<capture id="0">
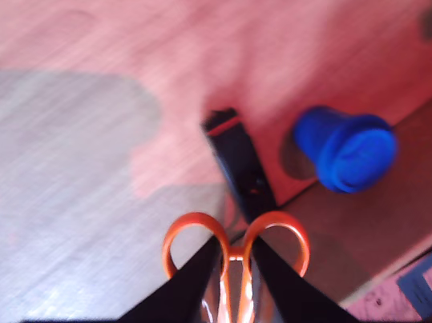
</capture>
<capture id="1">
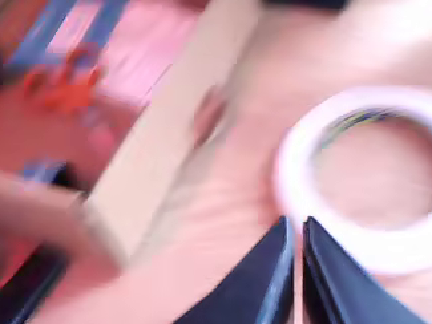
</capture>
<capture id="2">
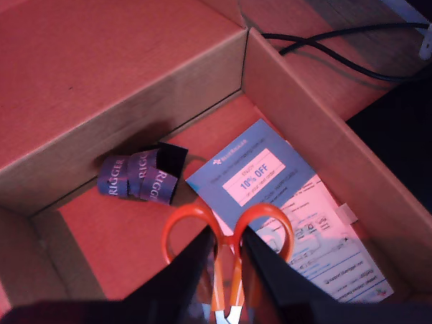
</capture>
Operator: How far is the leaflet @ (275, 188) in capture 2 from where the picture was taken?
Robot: ~24.8 centimeters.
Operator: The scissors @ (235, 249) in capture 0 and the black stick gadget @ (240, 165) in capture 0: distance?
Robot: ~5.3 centimeters.
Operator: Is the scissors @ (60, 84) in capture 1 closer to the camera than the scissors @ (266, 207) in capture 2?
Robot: Nope.
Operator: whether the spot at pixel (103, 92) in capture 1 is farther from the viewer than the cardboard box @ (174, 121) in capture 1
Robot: Yep.
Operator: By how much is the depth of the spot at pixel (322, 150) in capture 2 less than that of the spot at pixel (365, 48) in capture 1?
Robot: 16.8 centimeters.
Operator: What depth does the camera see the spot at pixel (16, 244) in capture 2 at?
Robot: ~19.9 centimeters.
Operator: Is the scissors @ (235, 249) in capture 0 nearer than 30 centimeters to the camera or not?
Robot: Yep.
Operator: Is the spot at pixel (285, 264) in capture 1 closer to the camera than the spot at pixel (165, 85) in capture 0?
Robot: Yep.
